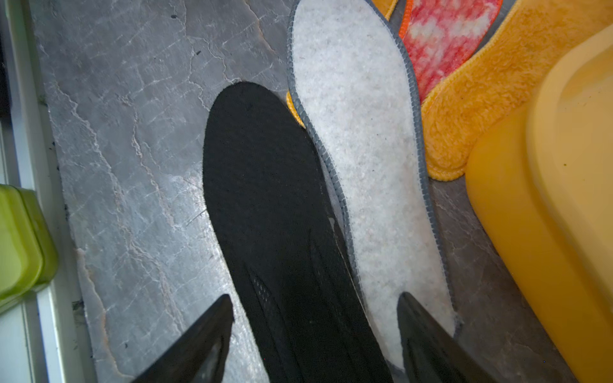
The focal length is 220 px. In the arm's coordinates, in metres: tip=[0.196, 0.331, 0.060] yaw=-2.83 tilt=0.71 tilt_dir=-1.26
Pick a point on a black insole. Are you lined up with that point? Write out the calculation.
Black insole: at (265, 199)
Spot straight below the gripper: (311, 288)
Error right in the picture ≈ -0.033 m
Error up in the picture ≈ 0.055 m
Picture right, in the arm's axes = (cos(yaw), sin(yaw)) = (cos(-2.83), sin(-2.83)) = (-0.952, -0.307)
Picture up, in the arm's axes = (-sin(yaw), cos(yaw)) = (0.307, -0.952)
Move = error right * picture right + error up * picture up = -0.033 * (-0.952, -0.307) + 0.055 * (0.307, -0.952) = (0.048, -0.042) m
Target = tip + move = (0.196, 0.331) + (0.048, -0.042) = (0.244, 0.289) m
Length of the move = sqrt(0.048^2 + (-0.042)^2) = 0.064 m
Lined up (within 0.02 m)? 0.064 >= 0.02, so no
